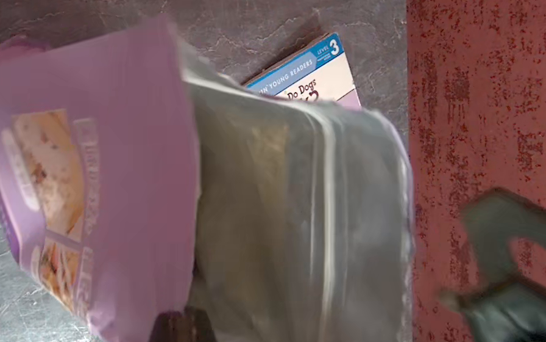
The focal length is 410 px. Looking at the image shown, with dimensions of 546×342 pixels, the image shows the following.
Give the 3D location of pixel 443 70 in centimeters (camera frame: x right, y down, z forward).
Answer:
(22.6, -13.4, 61.6)

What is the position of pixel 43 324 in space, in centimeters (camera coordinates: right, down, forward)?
(-16.2, 10.1, 28.1)

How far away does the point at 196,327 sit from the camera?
9.1cm

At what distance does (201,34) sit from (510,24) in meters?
0.406

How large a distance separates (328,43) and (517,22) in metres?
0.267

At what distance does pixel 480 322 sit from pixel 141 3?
29.1 centimetres

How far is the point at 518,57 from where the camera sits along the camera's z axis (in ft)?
1.825

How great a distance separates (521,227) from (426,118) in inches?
20.08

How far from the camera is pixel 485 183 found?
598mm

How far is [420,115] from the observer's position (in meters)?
0.645

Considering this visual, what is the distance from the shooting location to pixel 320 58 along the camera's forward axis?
1.413ft

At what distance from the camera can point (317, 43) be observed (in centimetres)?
42.5

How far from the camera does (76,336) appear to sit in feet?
0.982

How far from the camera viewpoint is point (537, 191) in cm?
56.2

